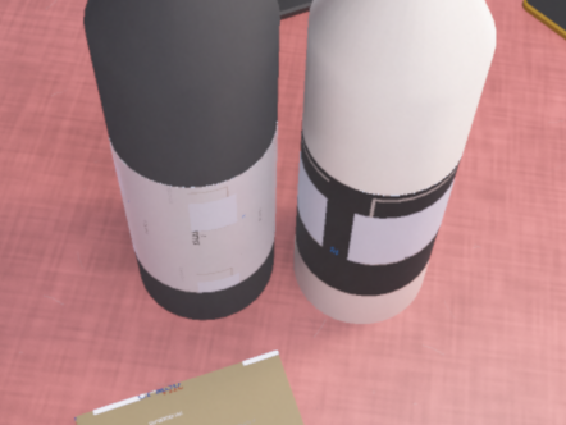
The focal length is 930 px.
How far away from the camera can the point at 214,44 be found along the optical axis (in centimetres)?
39.4

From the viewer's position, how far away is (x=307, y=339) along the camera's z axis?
23.37 inches

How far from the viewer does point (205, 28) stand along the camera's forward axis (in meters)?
0.389

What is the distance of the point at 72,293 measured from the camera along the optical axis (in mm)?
608

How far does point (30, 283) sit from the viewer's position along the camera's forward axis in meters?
0.612

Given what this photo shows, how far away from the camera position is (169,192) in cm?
47.3

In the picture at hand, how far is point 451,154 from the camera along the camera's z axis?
456 mm
